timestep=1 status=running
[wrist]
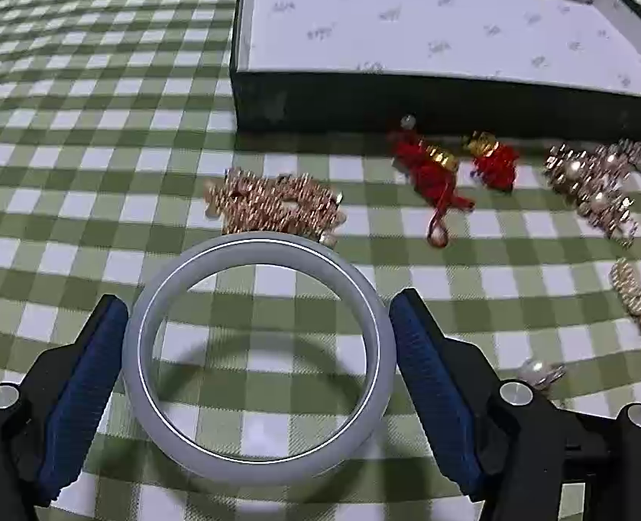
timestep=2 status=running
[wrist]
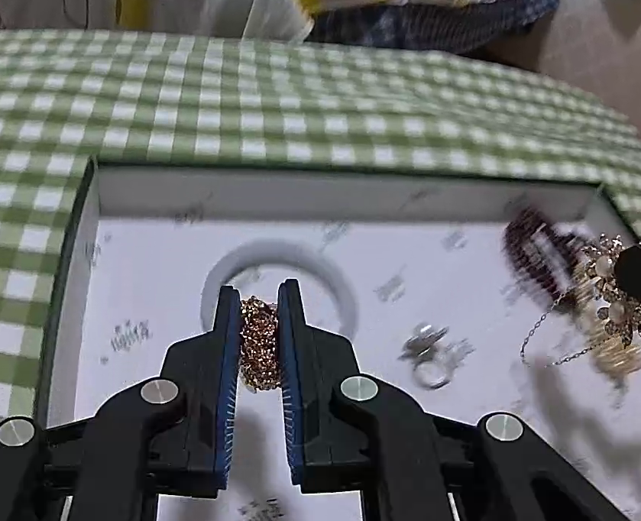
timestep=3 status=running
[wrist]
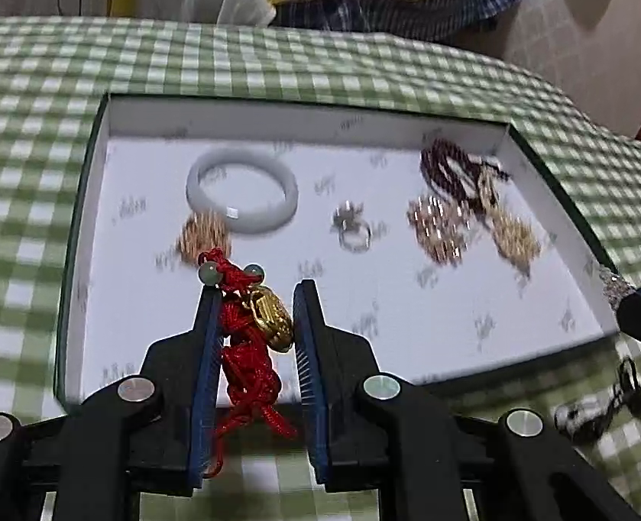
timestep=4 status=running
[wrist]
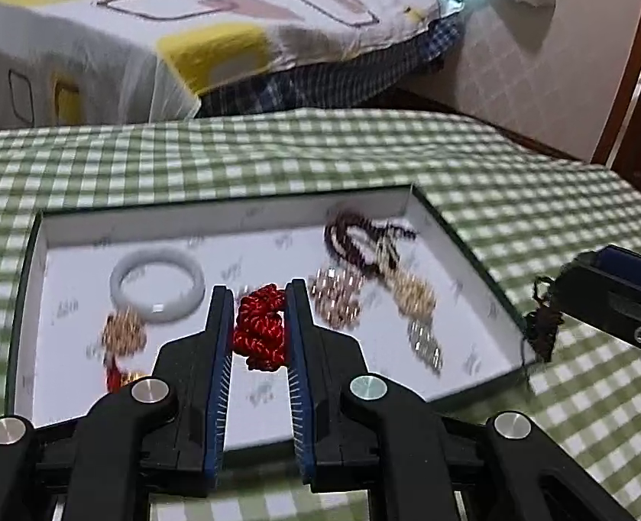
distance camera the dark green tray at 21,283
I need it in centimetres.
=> Roughly 26 cm
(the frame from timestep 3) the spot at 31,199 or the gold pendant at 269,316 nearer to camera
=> The gold pendant at 269,316
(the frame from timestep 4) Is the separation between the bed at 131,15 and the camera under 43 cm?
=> No
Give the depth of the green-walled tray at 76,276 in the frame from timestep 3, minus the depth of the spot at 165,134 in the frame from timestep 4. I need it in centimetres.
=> -32 cm
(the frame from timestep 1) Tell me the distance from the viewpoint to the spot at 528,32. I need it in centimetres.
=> Roughly 30 cm
